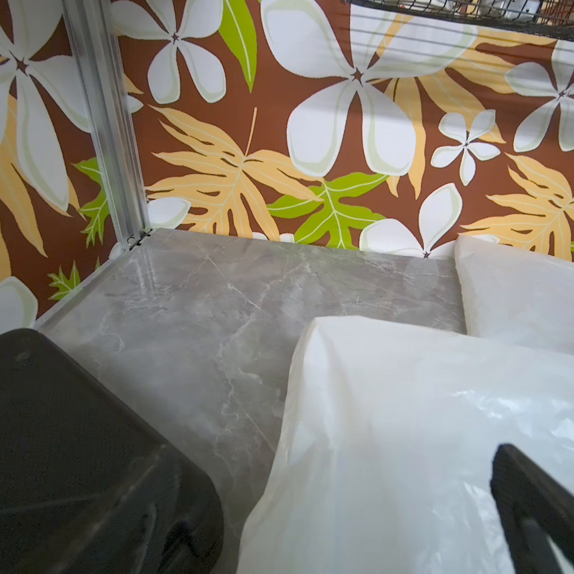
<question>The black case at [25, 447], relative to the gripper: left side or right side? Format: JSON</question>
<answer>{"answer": "left"}</answer>
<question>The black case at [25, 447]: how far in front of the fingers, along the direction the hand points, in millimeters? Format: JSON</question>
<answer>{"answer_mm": 41}</answer>
